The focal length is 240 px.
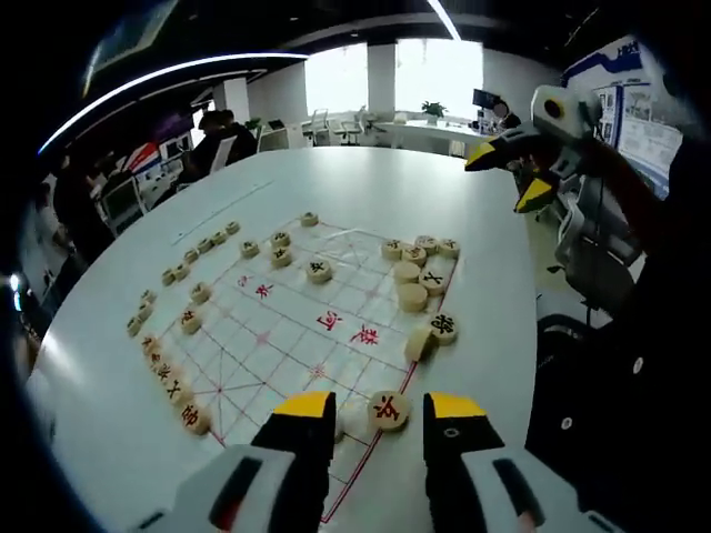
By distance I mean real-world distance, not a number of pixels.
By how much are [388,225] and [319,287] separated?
139 millimetres

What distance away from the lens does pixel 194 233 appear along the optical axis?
0.347 m

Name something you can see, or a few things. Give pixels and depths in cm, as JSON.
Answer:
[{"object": "red character", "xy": [389, 409], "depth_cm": 13.2}, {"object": "paper chessboard", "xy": [291, 331], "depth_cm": 19.1}]

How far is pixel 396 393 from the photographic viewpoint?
14.1cm

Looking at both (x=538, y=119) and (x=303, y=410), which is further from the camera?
(x=538, y=119)

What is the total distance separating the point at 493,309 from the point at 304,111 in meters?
5.709

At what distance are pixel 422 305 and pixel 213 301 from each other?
22.2cm

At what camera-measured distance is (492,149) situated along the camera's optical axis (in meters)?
0.216

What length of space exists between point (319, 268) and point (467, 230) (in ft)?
0.688

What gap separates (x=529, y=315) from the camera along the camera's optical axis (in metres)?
0.192

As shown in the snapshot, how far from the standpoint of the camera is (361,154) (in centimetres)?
66.5

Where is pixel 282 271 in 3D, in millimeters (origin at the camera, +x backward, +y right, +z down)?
(-250, -101, -17)

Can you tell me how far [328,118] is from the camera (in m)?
3.673

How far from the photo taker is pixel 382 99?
11.208 ft

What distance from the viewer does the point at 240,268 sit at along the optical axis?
25.9 centimetres

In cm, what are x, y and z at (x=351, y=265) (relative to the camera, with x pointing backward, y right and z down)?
(-25.1, -2.2, -2.2)

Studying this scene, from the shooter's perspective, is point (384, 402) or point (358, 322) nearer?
point (384, 402)

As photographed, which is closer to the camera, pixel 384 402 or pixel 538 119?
pixel 384 402
